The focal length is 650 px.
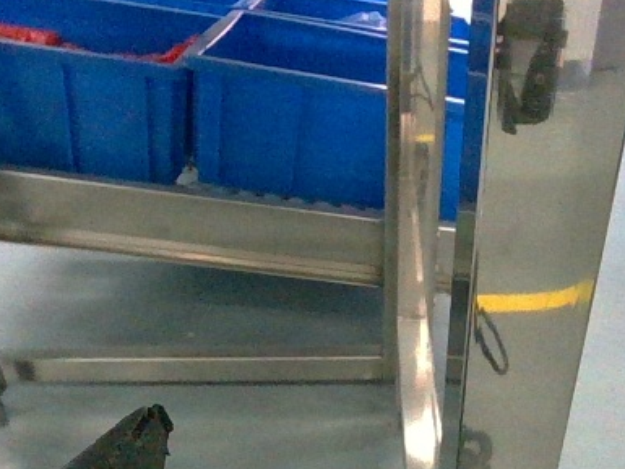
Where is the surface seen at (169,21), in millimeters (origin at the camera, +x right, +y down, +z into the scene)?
(-234, -350, 1121)

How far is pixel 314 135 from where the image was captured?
874mm

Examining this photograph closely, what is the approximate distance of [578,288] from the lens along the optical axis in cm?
18.6

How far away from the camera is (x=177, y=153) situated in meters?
0.899

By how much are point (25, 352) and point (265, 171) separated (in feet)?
1.414

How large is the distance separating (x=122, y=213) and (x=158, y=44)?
39.1cm

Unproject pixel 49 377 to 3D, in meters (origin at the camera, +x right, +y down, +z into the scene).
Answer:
(-0.376, 0.207, 0.953)

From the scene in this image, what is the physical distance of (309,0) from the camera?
1.476m

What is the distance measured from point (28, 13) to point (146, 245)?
20.15 inches

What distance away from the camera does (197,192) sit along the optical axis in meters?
0.875

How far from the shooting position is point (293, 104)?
2.797ft

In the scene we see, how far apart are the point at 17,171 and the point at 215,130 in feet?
0.834

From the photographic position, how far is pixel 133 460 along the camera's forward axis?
3.63 inches

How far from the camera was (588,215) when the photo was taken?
0.176 meters

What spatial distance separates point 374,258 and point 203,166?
0.261 m

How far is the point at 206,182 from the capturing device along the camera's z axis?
0.911 meters

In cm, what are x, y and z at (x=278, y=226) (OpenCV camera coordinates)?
(-4.4, -1.0, 87.0)

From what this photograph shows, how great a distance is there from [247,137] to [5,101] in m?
0.305
